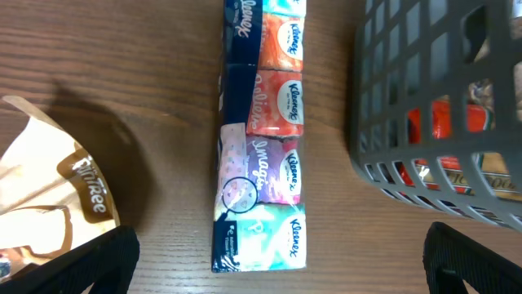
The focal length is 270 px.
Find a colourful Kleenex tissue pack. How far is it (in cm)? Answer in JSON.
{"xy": [259, 220], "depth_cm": 19.9}
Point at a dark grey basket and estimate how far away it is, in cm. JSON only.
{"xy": [410, 41], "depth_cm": 17.5}
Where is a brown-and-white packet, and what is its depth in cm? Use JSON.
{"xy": [59, 212], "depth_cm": 18.6}
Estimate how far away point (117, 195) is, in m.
0.238
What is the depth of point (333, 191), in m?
0.275
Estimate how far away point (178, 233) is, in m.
0.243
